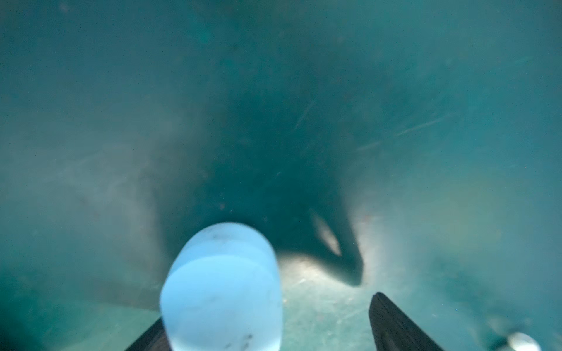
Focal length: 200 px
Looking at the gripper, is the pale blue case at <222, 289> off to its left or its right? Left!
